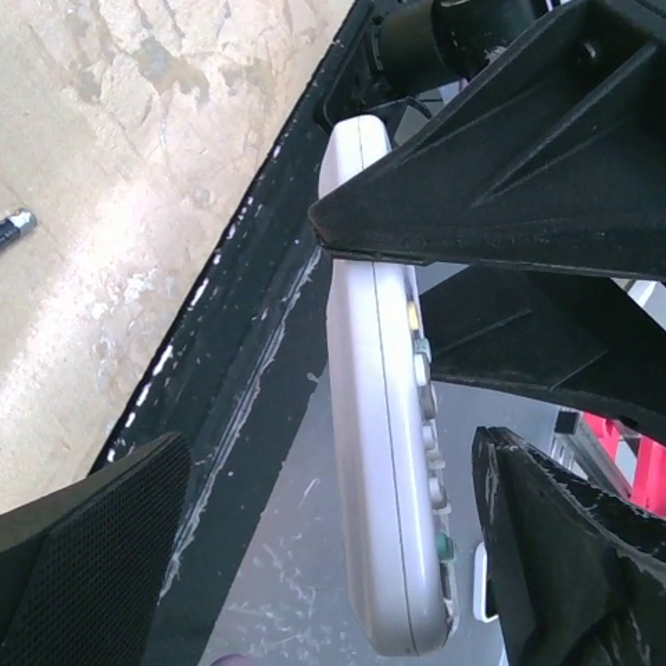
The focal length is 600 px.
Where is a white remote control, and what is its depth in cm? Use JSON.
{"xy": [398, 548], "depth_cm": 11.5}
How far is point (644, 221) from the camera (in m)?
0.106
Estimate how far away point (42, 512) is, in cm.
9.0
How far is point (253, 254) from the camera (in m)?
0.379
